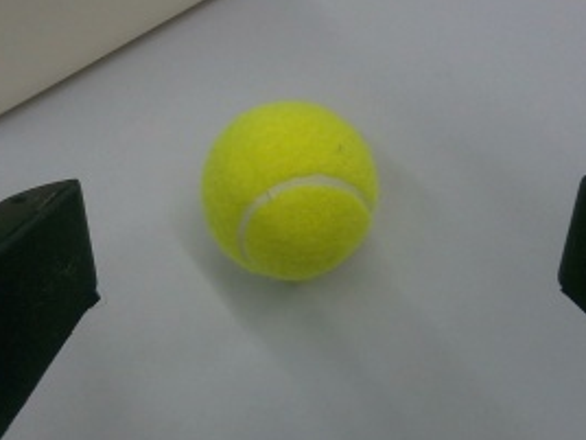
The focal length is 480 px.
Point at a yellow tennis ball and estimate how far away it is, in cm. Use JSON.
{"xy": [287, 171], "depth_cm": 15.3}
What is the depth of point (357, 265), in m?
0.203
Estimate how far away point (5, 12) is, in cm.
20.6
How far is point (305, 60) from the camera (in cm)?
26.5
